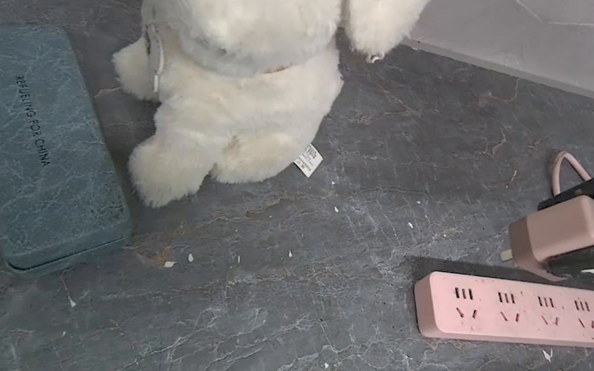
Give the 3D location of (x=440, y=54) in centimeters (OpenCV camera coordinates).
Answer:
(18.0, -15.2, 48.5)

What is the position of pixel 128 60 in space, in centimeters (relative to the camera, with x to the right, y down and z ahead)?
(-12.5, -8.7, 30.6)

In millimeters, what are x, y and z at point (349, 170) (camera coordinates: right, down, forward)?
(49, -13, 357)

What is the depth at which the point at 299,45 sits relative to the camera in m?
0.19

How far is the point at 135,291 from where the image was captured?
258 mm

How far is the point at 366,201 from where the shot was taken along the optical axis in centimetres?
34.8

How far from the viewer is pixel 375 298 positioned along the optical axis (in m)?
0.30

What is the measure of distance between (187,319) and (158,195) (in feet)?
0.27

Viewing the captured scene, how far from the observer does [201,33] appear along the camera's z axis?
0.17m

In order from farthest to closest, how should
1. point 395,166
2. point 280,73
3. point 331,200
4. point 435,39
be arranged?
1. point 435,39
2. point 395,166
3. point 331,200
4. point 280,73

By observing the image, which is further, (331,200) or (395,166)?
(395,166)

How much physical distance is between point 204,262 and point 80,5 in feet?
0.78

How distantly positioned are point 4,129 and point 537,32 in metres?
0.58

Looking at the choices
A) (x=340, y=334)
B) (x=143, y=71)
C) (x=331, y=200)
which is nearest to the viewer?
(x=340, y=334)

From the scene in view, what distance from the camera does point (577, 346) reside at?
33.3cm

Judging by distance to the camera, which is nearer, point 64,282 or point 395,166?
point 64,282

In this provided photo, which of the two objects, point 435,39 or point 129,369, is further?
point 435,39

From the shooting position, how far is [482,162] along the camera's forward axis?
41.7 centimetres

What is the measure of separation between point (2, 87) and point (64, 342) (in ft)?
0.51

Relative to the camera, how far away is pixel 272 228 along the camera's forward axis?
0.31 meters

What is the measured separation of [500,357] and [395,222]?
137 mm

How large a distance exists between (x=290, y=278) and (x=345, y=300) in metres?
0.05

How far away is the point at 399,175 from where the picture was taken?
1.222 feet
